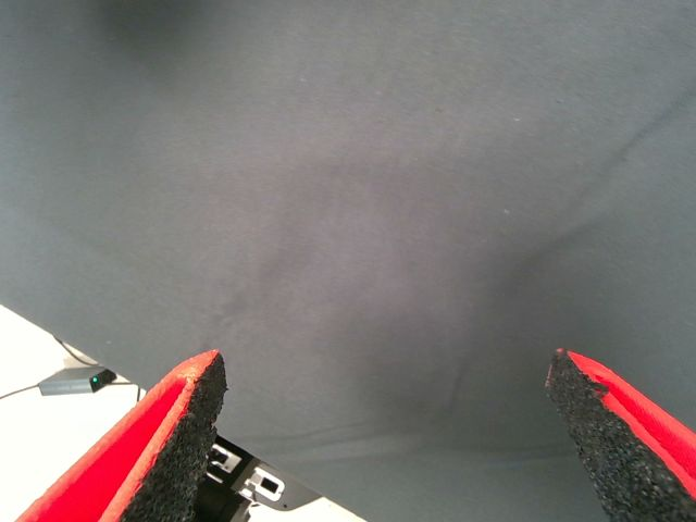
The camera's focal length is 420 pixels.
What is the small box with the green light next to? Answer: It is next to the edge of the dark cloth, on a white surface.
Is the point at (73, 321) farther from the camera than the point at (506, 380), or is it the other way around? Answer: point at (73, 321)
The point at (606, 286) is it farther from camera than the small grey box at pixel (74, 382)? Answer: No.
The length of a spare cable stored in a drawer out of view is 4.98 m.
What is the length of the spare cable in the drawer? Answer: The spare cable is 4.98 m long.
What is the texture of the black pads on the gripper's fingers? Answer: Rough and grainy
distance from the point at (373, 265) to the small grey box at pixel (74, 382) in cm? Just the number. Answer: 157.0
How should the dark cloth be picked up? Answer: Pinch a fold or an edge of the cloth gently between the fingers and lift it slowly so it doesn't slip or snag.
